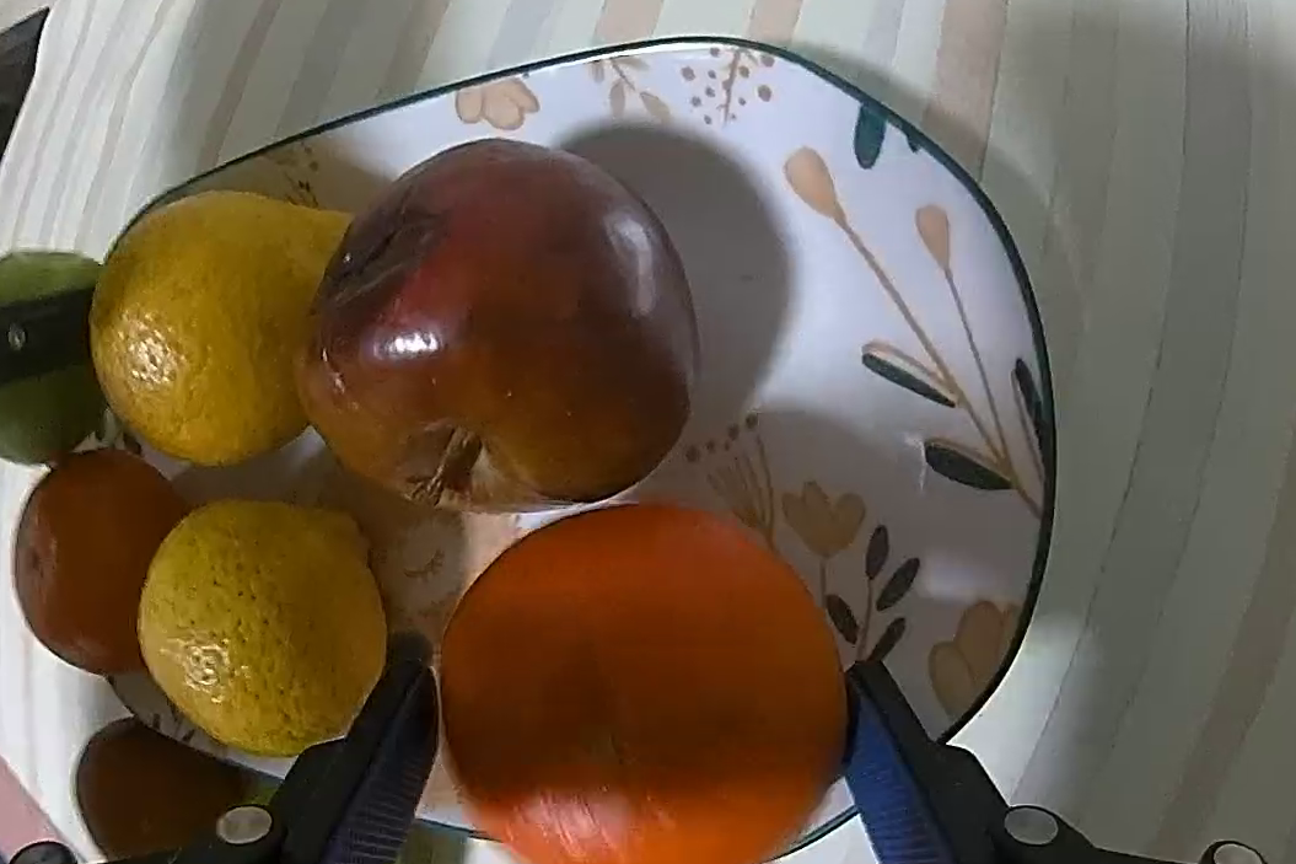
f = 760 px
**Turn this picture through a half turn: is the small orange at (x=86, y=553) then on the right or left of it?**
right

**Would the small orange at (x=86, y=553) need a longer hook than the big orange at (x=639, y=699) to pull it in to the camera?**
yes

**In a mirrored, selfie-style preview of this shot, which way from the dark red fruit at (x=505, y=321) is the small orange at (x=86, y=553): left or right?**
right

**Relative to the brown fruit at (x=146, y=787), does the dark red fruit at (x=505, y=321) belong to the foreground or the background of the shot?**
the foreground

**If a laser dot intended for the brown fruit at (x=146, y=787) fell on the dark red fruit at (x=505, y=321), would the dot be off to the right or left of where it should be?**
right

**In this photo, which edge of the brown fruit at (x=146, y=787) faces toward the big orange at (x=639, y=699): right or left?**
right

